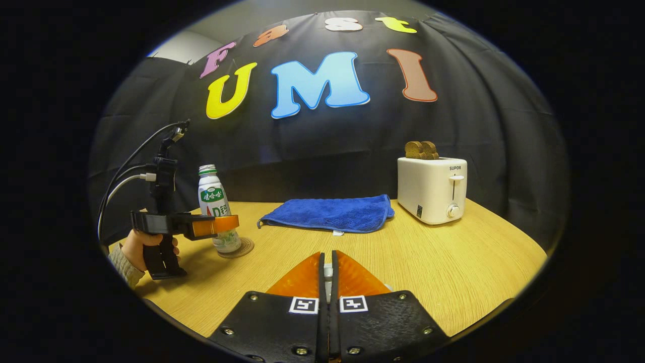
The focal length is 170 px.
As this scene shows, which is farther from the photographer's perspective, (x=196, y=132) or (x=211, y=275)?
(x=196, y=132)

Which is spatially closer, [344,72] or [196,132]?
[344,72]

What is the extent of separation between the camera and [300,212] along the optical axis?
422mm

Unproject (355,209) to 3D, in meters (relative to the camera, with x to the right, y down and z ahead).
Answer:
(0.078, 0.063, 0.385)

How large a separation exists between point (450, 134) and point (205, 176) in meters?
0.768

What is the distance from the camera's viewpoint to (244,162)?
624 mm

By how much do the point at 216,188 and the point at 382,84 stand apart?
631 mm

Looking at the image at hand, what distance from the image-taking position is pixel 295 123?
1.798 feet

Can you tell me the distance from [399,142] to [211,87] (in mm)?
1003

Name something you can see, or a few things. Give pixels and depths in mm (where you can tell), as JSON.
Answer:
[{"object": "coaster", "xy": [242, 248], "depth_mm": 281}, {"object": "wooden table", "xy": [453, 273]}, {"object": "white toaster", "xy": [433, 188], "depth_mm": 281}, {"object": "folded blue towel", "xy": [327, 214], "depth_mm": 397}]

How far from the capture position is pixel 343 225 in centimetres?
34.6

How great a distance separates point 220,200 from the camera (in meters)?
0.245

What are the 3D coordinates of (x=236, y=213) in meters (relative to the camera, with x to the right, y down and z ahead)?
(-0.325, 0.113, 0.529)

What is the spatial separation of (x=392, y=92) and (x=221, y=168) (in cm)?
82.2

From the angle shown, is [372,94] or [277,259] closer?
[277,259]

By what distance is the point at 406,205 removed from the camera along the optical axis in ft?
1.360

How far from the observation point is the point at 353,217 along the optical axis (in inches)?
14.23

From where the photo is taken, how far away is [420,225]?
31.8cm
